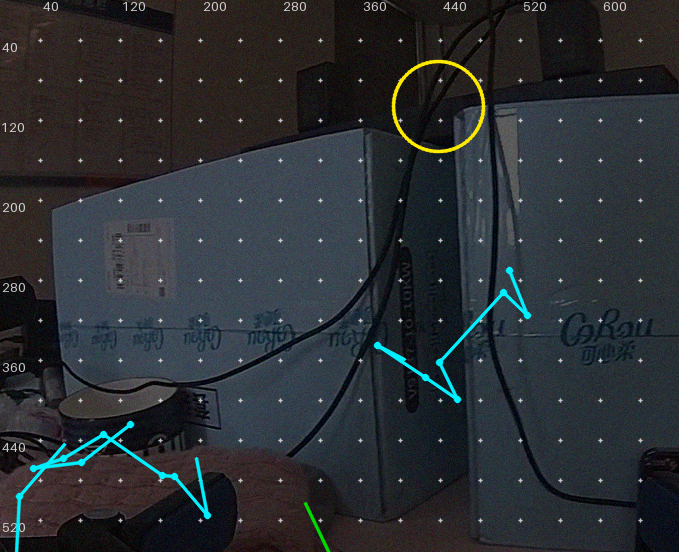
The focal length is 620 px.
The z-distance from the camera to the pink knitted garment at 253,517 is 0.30 m.
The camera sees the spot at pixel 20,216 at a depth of 1.99 m.
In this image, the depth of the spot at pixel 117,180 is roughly 2.34 m.
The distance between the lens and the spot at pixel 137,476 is 0.35 m.
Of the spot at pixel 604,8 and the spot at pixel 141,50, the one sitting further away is the spot at pixel 604,8.
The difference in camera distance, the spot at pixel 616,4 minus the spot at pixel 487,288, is 3.24 m.
